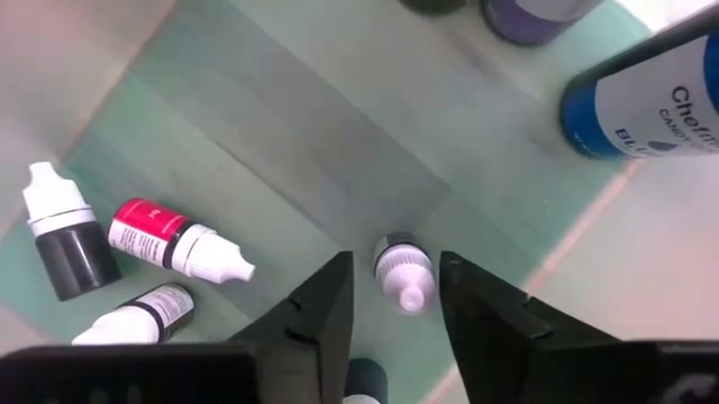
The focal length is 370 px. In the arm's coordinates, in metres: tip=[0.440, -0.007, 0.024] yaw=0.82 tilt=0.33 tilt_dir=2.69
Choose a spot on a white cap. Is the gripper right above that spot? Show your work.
White cap: pixel (406, 275)
Where the gripper would land: (399, 265)
Gap right in the image ≈ 0.002 m
Gap up in the image ≈ -0.001 m
Image right, in the arm's axes = (cos(yaw), sin(yaw)) = (cos(0.82), sin(0.82)) = (0.682, 0.731)
Image up, in the arm's axes = (-sin(yaw), cos(yaw)) = (-0.731, 0.682)
Move = gap right * image right + gap up * image up = 0.002 * (0.682, 0.731) + (-0.001) * (-0.731, 0.682) = (0.002, 0.001) m
Goal = tip + move = (0.440, -0.007) + (0.002, 0.001) = (0.442, -0.006) m
Distance to move = sqrt(0.002^2 + 0.001^2) = 0.002 m
Lined up (within 0.02 m)? 0.002 < 0.02, so yes
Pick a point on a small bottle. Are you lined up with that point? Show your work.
Small bottle: pixel (153, 233)
Where the gripper would land: (399, 265)
Gap right in the image ≈ -0.080 m
Gap up in the image ≈ 0.007 m
Image right, in the arm's axes = (cos(yaw), sin(yaw)) = (cos(0.82), sin(0.82)) = (0.682, 0.731)
Image up, in the arm's axes = (-sin(yaw), cos(yaw)) = (-0.731, 0.682)
Move = gap right * image right + gap up * image up = -0.080 * (0.682, 0.731) + 0.007 * (-0.731, 0.682) = (-0.060, -0.054) m
Goal = tip + move = (0.440, -0.007) + (-0.060, -0.054) = (0.380, -0.061) m
Distance to move = sqrt((-0.060)^2 + (-0.054)^2) = 0.081 m
Lined up (within 0.02 m)? 0.081 >= 0.02, so no
